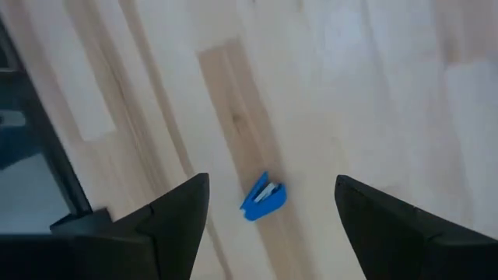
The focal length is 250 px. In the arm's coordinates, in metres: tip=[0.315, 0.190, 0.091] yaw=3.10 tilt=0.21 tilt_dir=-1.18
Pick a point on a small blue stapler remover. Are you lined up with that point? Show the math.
Small blue stapler remover: at (265, 199)
Going straight down, the gripper lands at: (275, 143)
Offset right in the image ≈ -0.007 m
Offset up in the image ≈ -0.043 m
Image right, in the arm's axes = (cos(yaw), sin(yaw)) = (cos(3.10), sin(3.10)) = (-0.999, 0.042)
Image up, in the arm's axes = (-sin(yaw), cos(yaw)) = (-0.042, -0.999)
Move = offset right × image right + offset up × image up = -0.007 × (-0.999, 0.042) + (-0.043) × (-0.042, -0.999) = (0.009, 0.043) m
Target = tip + move = (0.315, 0.190) + (0.009, 0.043) = (0.324, 0.233) m
Distance to move = √(0.009² + 0.043²) = 0.044 m
Lined up (within 0.02 m)? 0.044 ≥ 0.02, so no
